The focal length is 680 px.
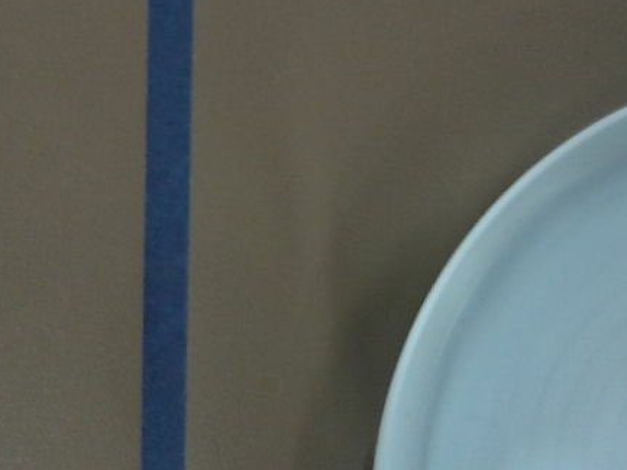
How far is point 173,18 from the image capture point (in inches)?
6.26

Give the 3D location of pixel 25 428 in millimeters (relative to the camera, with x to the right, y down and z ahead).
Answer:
(-68, 46, 165)

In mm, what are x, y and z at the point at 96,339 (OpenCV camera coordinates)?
(-51, 25, 164)

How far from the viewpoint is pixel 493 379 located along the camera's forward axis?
164 millimetres

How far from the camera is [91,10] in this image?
157 millimetres

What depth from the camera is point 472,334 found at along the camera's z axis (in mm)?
162

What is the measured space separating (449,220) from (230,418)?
0.236ft

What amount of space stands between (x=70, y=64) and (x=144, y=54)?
0.017 metres

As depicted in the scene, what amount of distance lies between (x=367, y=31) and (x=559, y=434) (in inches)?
4.32

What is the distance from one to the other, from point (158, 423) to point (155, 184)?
5.7cm

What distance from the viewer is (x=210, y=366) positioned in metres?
0.167

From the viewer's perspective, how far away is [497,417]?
165 millimetres

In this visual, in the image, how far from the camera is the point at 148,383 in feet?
0.545

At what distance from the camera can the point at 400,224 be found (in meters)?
0.167

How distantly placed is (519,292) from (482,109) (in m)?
0.046

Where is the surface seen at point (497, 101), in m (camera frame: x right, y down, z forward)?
(0.045, -0.033, 0.166)

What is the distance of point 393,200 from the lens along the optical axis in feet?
0.545

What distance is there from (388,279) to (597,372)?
0.057m
